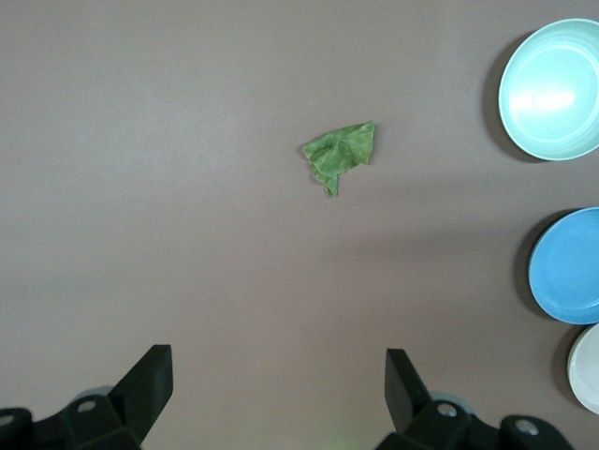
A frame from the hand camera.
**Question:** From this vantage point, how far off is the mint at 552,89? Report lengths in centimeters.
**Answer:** ~54.6 cm.

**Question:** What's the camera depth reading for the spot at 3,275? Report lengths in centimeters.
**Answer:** ~59.6 cm.

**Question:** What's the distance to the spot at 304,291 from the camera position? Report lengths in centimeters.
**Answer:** ~60.7 cm.

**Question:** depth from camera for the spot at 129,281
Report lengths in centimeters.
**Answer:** ~60.0 cm.

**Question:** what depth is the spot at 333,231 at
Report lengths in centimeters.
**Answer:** ~58.9 cm.

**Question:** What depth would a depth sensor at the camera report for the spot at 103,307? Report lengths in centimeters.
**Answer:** ~60.8 cm.

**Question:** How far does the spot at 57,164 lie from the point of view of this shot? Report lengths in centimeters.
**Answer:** ~56.5 cm.

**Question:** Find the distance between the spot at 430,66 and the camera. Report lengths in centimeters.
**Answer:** ~54.6 cm.

